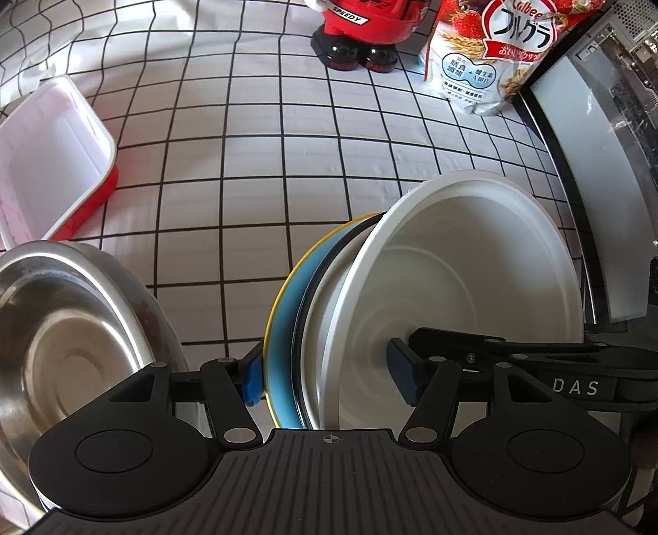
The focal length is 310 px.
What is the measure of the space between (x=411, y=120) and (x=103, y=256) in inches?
11.24

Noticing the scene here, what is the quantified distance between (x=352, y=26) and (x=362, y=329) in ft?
0.827

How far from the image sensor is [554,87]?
267 millimetres

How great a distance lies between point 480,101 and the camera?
0.271 metres

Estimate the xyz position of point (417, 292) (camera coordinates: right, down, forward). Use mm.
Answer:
(46, 11, 157)

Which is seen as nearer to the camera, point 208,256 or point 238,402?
point 238,402

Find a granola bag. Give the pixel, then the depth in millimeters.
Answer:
(489,57), 214 millimeters

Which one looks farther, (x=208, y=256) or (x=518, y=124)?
(x=518, y=124)

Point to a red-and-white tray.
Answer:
[49,156]

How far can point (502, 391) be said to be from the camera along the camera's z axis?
0.072 meters

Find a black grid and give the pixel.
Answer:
[255,173]

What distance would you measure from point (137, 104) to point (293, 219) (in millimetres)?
189

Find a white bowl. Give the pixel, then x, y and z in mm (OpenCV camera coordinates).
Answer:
[472,280], at (77, 5, 153)

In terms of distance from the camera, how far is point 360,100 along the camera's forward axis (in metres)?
0.264

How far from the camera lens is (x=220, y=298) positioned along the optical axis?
0.642 ft

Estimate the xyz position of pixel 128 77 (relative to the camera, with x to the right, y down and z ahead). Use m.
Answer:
(-0.202, -0.194, 0.213)

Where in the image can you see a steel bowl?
(69,329)

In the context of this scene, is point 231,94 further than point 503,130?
No

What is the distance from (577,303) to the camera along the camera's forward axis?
11.7cm

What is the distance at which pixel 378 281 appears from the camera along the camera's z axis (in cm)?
15.0

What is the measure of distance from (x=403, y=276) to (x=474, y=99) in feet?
0.817

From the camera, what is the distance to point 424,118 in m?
0.278
